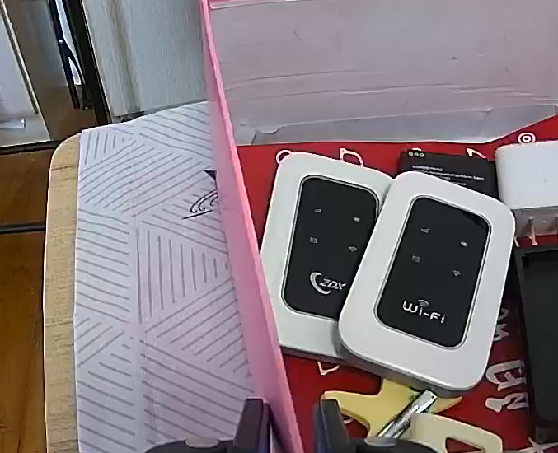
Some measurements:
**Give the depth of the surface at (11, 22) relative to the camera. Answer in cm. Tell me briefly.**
Along the camera's viewing axis, the surface at (11, 22) is 105.7 cm out.

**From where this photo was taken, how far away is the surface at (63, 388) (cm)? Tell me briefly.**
From the lens, the surface at (63, 388) is about 24.0 cm away.

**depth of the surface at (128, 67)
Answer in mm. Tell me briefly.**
Looking through the camera, the surface at (128, 67) is about 1089 mm away.

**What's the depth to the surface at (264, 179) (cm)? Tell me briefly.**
Measured from the camera, the surface at (264, 179) is 28.1 cm away.

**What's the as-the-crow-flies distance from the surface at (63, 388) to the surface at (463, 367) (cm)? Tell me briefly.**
Between the surface at (63, 388) and the surface at (463, 367), the distance is 16.1 cm.

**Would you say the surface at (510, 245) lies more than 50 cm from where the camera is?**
Nope

